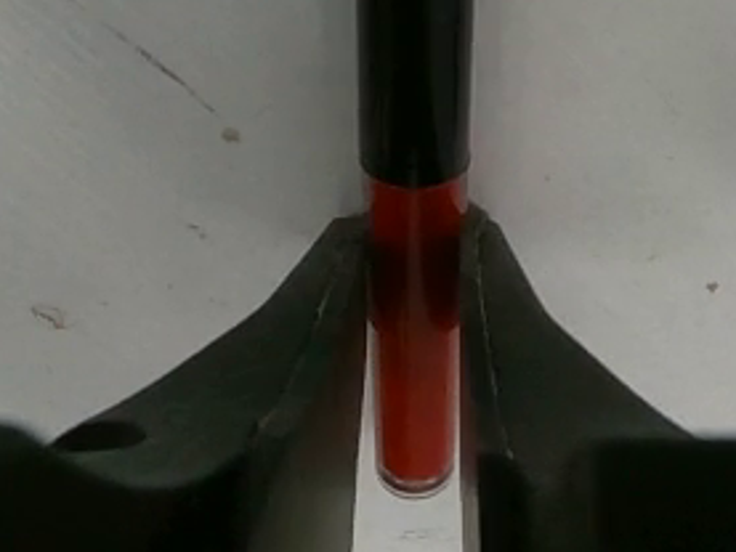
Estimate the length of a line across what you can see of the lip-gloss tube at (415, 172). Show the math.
Real size ≈ 1.2 cm
Opposite edges: (365, 172), (466, 172)
Size in the image = 466 - 365 = 101 px
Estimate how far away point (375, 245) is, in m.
0.14
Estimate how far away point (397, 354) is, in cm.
14.7
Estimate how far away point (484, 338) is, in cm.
9.8
